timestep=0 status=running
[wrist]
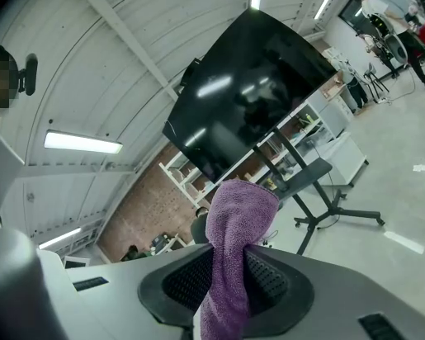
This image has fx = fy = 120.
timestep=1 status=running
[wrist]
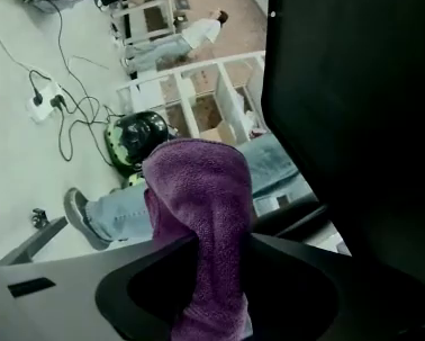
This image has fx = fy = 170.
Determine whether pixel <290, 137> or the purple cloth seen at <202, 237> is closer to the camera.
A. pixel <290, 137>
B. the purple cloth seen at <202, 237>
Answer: B.
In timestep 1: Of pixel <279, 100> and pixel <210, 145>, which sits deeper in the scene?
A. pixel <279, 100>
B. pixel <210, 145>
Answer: A.
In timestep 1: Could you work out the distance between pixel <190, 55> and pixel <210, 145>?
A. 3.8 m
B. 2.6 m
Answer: B.
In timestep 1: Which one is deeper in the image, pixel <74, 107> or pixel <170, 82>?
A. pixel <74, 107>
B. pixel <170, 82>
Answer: B.
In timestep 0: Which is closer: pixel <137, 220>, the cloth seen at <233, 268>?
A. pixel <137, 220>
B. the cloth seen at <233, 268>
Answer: B.
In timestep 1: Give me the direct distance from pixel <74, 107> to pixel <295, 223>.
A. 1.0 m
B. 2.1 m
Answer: A.
